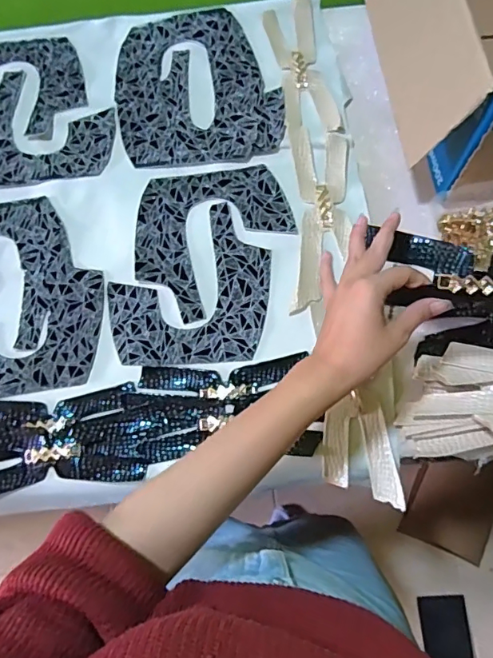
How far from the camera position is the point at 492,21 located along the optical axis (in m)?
0.621

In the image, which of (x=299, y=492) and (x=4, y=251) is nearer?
(x=4, y=251)

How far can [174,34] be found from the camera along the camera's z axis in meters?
0.651

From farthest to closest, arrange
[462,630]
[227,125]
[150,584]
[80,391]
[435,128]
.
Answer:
[462,630], [227,125], [80,391], [435,128], [150,584]

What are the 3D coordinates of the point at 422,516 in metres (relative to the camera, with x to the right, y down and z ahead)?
(0.395, 0.419, 1.093)

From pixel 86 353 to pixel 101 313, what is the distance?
1.91 inches

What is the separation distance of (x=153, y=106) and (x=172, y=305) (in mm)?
269

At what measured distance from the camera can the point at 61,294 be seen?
57.6 centimetres

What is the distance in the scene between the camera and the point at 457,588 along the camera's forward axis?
1074 millimetres

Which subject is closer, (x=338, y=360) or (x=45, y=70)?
(x=338, y=360)

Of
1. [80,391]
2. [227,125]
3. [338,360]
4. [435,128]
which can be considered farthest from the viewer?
[227,125]

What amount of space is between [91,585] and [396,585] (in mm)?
1026

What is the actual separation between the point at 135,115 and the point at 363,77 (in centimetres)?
30.7

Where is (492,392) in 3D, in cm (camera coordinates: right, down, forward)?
(24.8, 6.4, 48.5)

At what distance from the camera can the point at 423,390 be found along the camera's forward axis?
51.5 cm

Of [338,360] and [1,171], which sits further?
[1,171]

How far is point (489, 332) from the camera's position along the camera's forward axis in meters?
0.511

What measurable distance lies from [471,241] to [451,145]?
10.7 cm

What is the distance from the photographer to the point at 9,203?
59.1 cm

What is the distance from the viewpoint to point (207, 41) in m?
0.648

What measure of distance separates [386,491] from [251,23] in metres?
0.615

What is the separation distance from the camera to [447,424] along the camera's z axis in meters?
0.489

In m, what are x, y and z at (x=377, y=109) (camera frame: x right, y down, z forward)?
(0.173, -0.290, 0.628)
